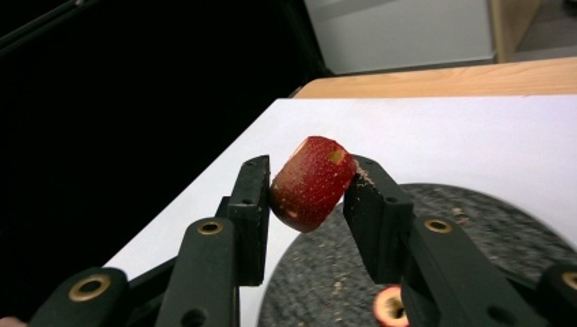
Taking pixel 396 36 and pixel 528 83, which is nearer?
pixel 528 83

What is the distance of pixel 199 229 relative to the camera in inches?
2.74

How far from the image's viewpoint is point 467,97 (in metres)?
0.332

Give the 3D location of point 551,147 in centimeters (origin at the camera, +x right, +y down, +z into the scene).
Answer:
(21.4, -1.2, 23.8)

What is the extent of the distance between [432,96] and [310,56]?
1.954ft

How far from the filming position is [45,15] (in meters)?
0.610

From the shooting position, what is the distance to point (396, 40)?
1255mm

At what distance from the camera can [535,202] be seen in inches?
8.38

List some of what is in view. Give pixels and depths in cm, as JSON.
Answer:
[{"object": "plate", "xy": [476, 218], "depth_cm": 20.6}]

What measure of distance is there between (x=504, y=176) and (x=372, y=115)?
0.189m

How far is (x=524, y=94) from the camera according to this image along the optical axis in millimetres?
309

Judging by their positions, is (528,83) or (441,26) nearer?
(528,83)

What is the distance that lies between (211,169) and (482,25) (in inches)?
42.77

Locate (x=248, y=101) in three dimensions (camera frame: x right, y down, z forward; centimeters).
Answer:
(-12.4, -19.3, 92.9)

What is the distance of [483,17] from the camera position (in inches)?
40.04

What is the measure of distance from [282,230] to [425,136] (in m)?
0.185

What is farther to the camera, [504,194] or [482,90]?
[482,90]

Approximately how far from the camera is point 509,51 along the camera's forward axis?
1.056 metres
